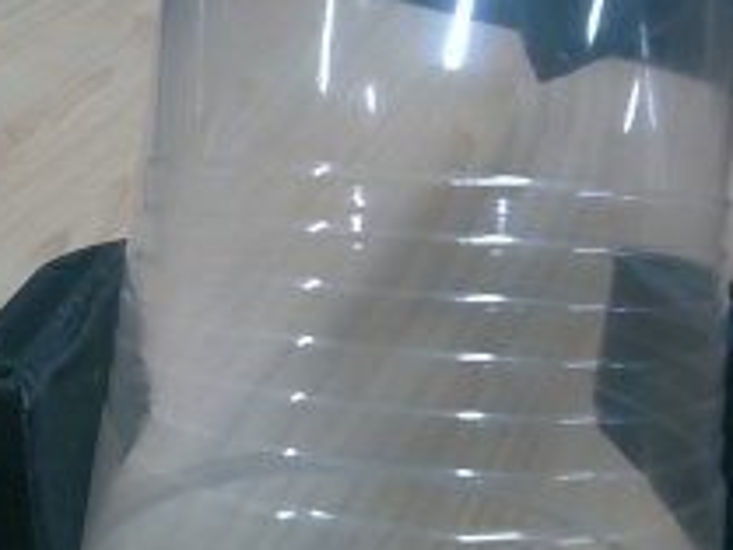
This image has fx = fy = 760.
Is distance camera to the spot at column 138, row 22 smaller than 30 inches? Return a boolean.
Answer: true
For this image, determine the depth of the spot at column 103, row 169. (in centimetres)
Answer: The depth is 29.0 centimetres.
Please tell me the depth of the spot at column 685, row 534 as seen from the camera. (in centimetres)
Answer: 6.3 centimetres or so.
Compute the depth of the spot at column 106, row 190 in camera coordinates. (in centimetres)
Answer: Estimated at 28.1 centimetres.
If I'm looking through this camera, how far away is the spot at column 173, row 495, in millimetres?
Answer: Roughly 66 millimetres.
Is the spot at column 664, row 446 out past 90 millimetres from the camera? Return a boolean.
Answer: false
